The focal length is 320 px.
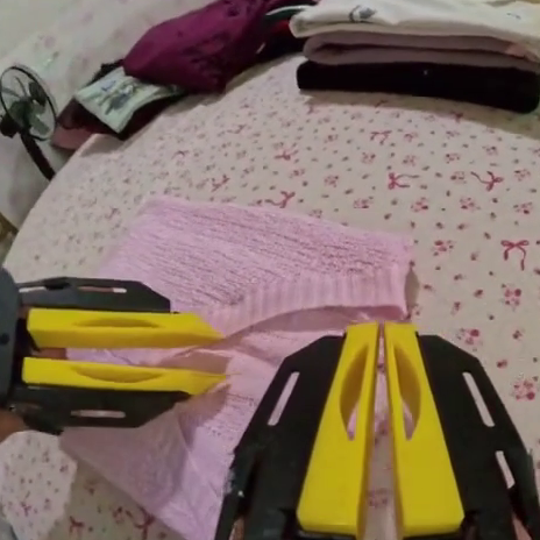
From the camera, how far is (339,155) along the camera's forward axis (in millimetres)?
402

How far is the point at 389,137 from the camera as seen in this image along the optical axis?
390mm

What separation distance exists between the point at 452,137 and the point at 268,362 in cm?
34.3

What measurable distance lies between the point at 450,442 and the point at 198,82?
0.797 m

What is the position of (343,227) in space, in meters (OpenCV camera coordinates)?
(0.066, -0.040, 0.296)

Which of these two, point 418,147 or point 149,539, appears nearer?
point 149,539

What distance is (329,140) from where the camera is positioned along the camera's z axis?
430 mm

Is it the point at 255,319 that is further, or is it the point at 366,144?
the point at 366,144

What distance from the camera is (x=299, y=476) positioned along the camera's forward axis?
62 millimetres

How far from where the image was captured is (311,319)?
0.253 metres

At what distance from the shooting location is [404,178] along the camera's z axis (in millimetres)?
334

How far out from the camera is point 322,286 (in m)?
0.262

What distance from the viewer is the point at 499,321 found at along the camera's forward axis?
204 mm

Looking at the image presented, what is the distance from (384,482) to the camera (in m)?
0.172

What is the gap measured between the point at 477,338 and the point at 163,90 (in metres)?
0.831

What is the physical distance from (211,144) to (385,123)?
11.35 inches

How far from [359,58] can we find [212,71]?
1.130 feet

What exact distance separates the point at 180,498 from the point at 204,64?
2.481 ft

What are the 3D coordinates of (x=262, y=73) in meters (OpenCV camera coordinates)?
(-0.044, -0.444, 0.701)

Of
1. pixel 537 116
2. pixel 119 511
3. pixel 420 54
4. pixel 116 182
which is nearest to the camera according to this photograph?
pixel 119 511

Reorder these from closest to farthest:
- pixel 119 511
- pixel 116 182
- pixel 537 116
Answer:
1. pixel 119 511
2. pixel 537 116
3. pixel 116 182

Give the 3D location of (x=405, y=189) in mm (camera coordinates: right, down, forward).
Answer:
(139, -91, 325)

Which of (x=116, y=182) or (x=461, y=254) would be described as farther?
(x=116, y=182)
